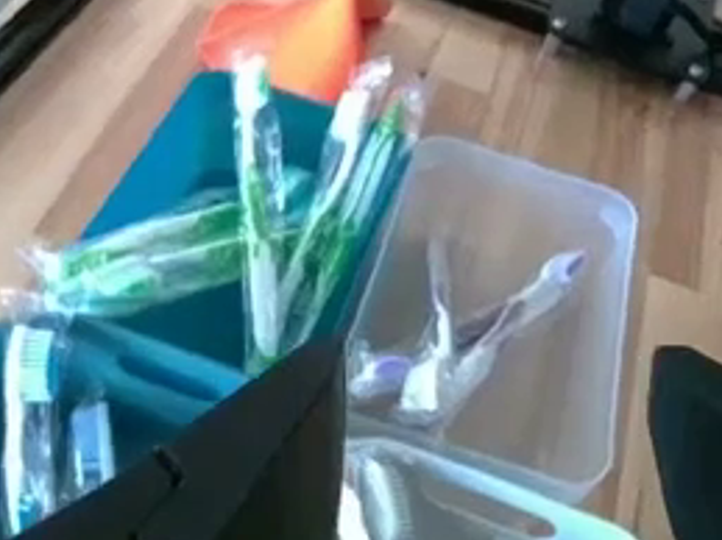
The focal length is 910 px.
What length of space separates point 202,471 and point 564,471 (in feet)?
1.271

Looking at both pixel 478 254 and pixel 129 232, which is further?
pixel 478 254

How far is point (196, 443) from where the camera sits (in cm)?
7.9

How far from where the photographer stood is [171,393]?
0.394 metres

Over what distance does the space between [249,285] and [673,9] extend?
0.411m

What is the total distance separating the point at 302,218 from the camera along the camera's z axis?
0.464 metres

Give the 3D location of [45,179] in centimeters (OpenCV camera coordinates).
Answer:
(-17.7, -5.2, 52.0)

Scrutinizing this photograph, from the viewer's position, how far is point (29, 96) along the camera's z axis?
1.826 ft

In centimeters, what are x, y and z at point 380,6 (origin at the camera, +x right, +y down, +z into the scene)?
(1.5, -19.0, 64.6)

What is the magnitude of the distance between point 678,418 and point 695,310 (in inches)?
18.54

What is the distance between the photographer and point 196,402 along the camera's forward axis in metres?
0.392

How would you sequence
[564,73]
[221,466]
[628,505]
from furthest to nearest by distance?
[564,73] → [628,505] → [221,466]

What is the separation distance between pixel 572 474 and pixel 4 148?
362 mm

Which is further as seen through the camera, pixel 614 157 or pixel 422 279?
pixel 614 157

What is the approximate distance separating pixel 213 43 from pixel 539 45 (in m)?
0.253

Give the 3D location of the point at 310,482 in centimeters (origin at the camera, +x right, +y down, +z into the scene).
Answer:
(-0.4, 1.9, 8.3)

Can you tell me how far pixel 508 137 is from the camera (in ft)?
1.978

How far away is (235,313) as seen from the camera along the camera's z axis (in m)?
0.461

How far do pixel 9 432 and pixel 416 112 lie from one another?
269 mm

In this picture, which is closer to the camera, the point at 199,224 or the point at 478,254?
the point at 199,224

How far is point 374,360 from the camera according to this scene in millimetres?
399

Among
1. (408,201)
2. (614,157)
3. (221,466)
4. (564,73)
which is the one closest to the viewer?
(221,466)

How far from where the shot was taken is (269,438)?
7.9 cm
